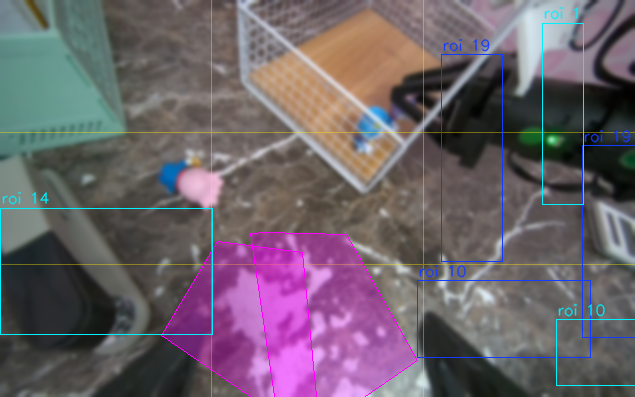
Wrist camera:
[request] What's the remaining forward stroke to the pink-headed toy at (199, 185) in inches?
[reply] Looks like 4.4 inches.
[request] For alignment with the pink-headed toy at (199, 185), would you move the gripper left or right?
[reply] left
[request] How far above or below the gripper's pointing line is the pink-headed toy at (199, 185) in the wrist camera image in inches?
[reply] Shift 0.4 inches up to line up.
